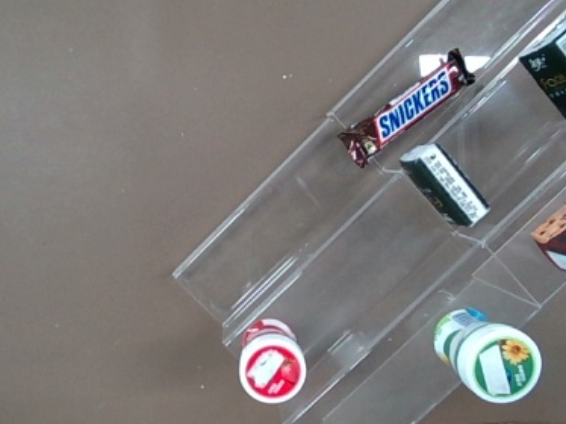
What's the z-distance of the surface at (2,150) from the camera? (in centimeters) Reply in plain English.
Along the camera's viewing axis, the surface at (2,150) is 61 centimeters out.
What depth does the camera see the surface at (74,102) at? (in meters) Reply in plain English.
The surface at (74,102) appears at a camera distance of 0.61 meters.
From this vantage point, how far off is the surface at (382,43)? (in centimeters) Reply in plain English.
The surface at (382,43) is at a depth of 62 centimeters.
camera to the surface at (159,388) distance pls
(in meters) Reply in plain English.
In this image, the depth of the surface at (159,388) is roughly 0.62 meters.
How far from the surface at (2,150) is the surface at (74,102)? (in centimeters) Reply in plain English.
distance from the surface at (74,102) to the surface at (2,150) is roughly 9 centimeters
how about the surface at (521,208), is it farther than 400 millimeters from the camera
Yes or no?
Yes.
